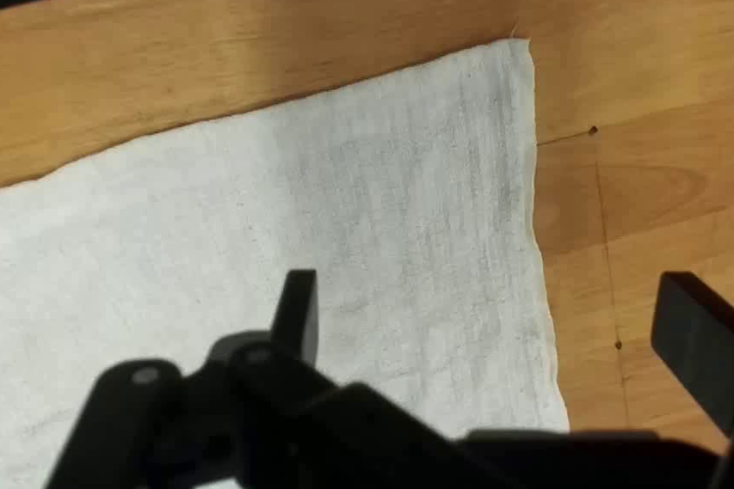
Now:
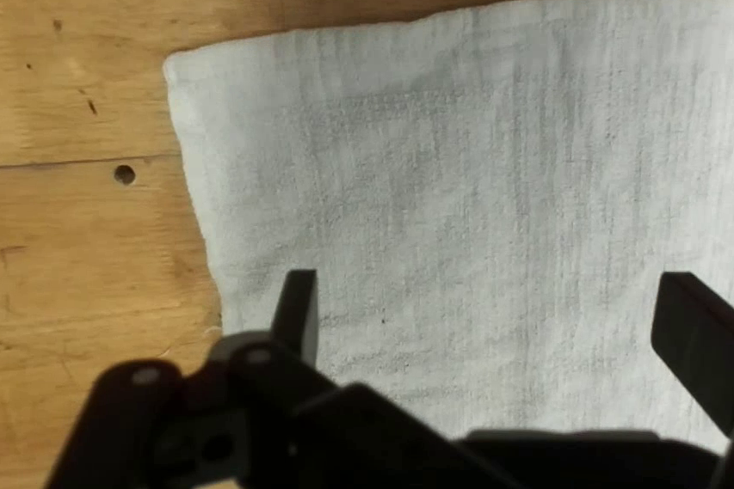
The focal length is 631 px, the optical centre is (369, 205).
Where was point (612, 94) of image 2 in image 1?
[237, 195]
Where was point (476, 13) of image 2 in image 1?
[95, 159]
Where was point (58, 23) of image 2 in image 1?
out of view
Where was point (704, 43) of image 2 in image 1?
[300, 141]
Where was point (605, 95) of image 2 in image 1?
[232, 197]
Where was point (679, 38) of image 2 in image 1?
[277, 141]
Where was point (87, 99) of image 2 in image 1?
out of view
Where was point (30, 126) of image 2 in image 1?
out of view
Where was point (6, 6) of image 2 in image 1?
out of view
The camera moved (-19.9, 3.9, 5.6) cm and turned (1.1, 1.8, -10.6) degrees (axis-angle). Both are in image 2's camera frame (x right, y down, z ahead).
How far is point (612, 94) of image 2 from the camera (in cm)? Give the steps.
In image 1: (237, 195)
Lens distortion: small
Without the rotation = (237, 195) rotated by (-1.1, -1.8, 10.6) degrees = (219, 181)
Parallax in x = 219 - 612 = -393 px
Pixels from centre = 219 - 369 = -150 px
Depth = (focal length × move right - pixels from centre × move ahead) / parallax = (631 × (-19.9) - (-150) × 5.6) / (-393) = (-12556.9 - (-840)) / (-393) = -11716.9 / (-393) = 29.8 cm
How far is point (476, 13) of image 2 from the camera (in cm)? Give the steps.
In image 1: (95, 159)
Lens distortion: small
Without the rotation = (95, 159) rotated by (-1.1, -1.8, 10.6) degrees = (84, 119)
Parallax in x = 84 - 476 = -392 px
Pixels from centre = 84 - 369 = -285 px
Depth = (focal length × move right - pixels from centre × move ahead) / parallax = (631 × (-19.9) - (-285) × 5.6) / (-392) = (-12556.9 - (-1596)) / (-392) = -10960.9 / (-392) = 28.0 cm
